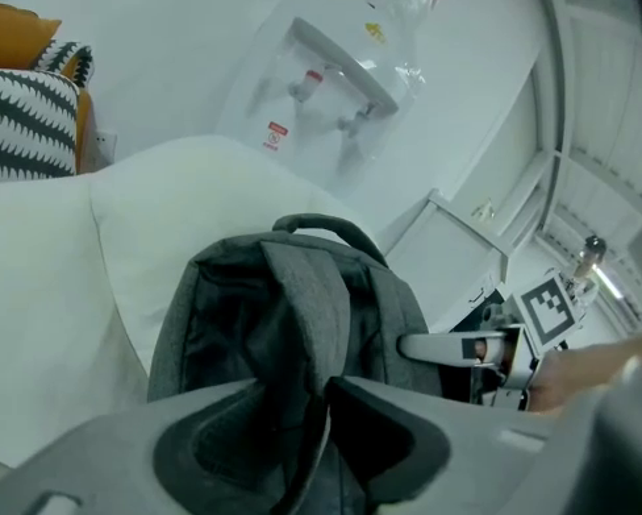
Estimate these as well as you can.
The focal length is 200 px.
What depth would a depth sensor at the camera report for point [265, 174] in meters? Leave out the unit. 0.230
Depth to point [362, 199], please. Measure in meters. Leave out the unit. 0.861
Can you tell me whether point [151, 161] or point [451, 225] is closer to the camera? point [151, 161]
